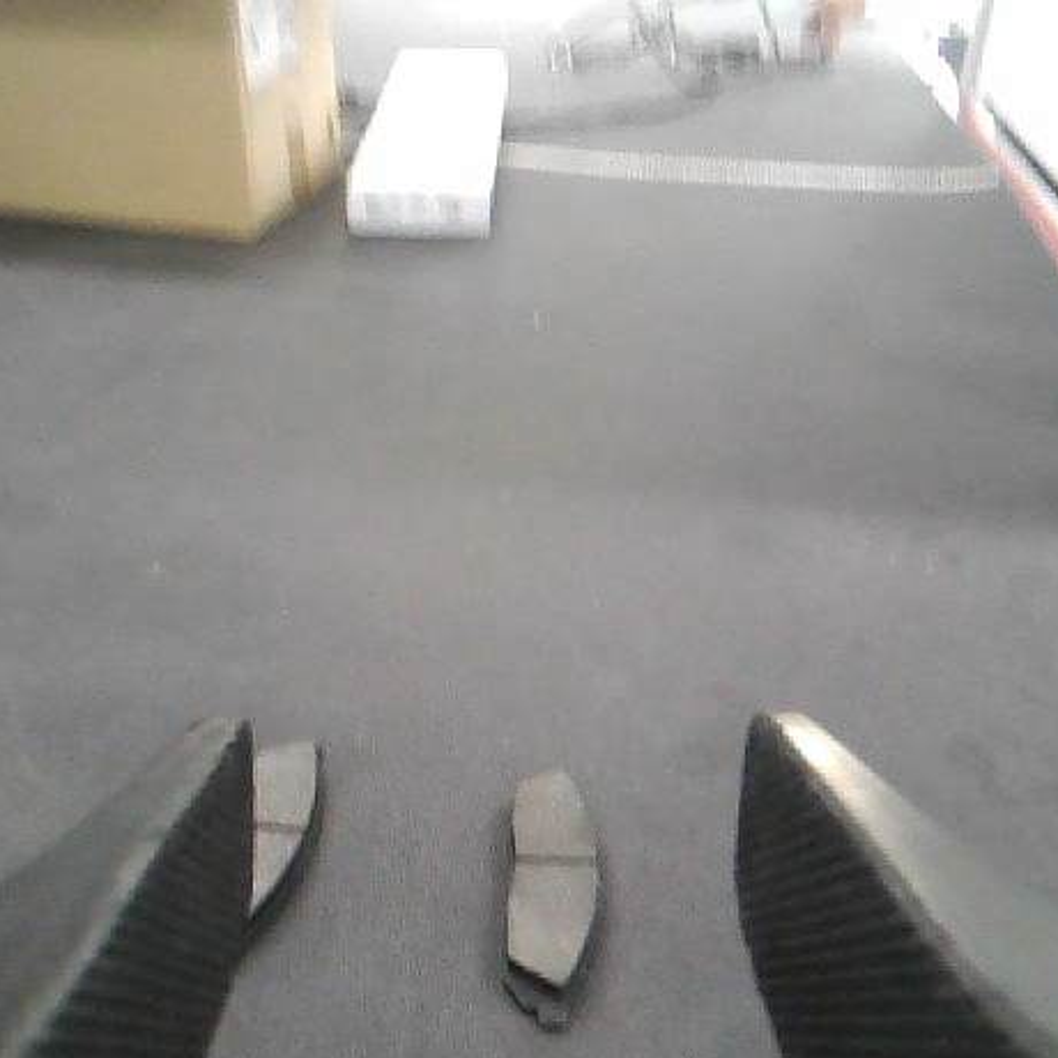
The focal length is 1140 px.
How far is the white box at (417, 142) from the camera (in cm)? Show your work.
Physical span ≈ 14.5 cm
Opposite edges: (362, 142), (500, 142)
Span in the image = 500 - 362 = 138 px
Distance = focal length * physical span / span in the image = 1140 * 14.5 / 138 = 119.8 cm
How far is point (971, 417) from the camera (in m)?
0.793
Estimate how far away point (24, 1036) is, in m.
0.070
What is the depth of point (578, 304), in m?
0.964
